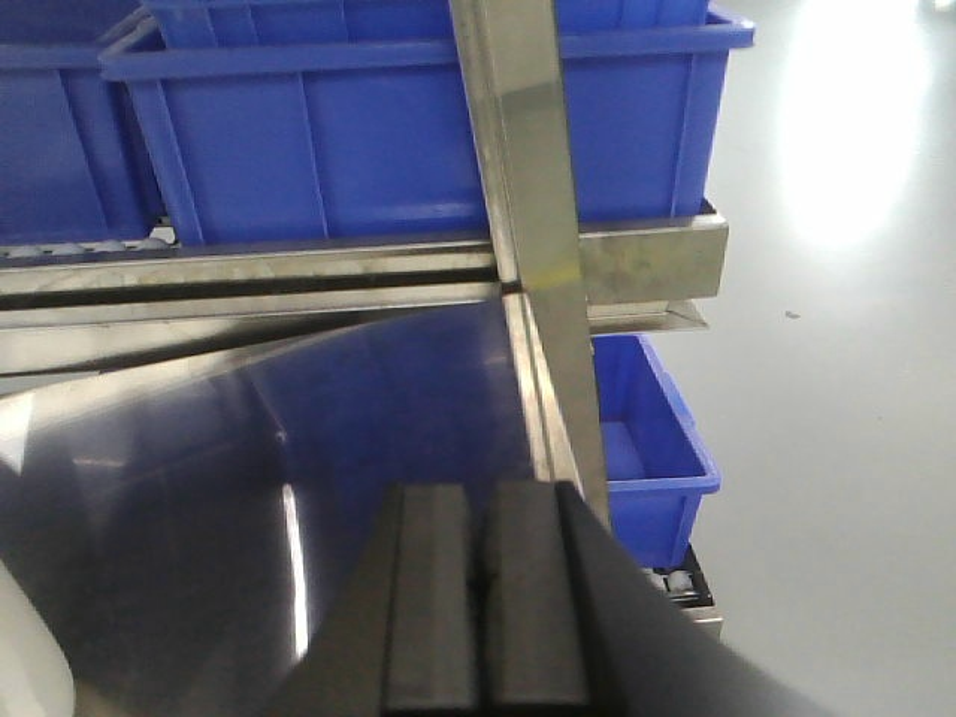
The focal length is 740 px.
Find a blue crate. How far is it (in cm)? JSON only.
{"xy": [649, 436], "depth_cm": 120.9}
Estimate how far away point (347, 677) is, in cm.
7.5
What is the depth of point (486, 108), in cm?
48.2
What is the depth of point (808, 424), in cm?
153.9
